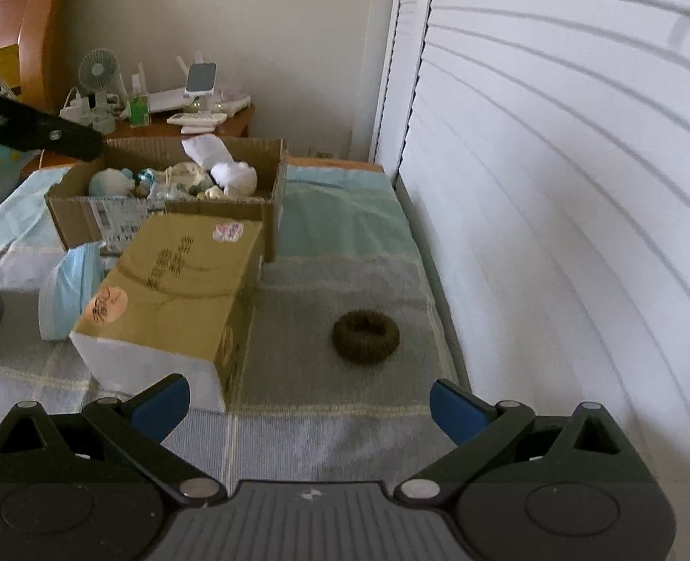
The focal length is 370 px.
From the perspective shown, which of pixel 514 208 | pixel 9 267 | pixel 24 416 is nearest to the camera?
pixel 24 416

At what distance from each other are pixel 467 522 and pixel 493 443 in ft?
0.086

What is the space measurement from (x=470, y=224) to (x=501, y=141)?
0.253 feet

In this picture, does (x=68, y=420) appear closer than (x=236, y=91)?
Yes

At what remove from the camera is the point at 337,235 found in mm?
368

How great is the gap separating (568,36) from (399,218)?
28.5cm

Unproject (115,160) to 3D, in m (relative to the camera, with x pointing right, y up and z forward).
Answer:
(-0.269, 0.147, 0.368)

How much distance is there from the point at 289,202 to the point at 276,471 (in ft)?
0.960

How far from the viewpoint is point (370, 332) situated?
26.8 centimetres

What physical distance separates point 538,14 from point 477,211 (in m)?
0.163

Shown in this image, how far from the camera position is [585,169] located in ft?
0.507

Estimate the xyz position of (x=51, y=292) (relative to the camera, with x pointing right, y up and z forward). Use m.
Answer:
(-0.232, -0.007, 0.231)

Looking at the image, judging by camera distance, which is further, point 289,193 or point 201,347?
point 289,193

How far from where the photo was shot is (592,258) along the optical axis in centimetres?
15.1

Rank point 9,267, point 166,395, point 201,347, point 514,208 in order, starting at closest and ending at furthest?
point 166,395 < point 201,347 < point 514,208 < point 9,267

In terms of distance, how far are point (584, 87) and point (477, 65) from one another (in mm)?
153

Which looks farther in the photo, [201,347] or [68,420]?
[201,347]

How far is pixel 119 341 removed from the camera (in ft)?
0.577

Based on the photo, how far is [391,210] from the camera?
426 mm

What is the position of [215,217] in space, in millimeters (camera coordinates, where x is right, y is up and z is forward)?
(-103, 51, 283)

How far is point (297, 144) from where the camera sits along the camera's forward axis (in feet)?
3.332

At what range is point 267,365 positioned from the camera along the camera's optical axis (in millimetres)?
247

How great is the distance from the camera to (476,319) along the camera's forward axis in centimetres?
27.4
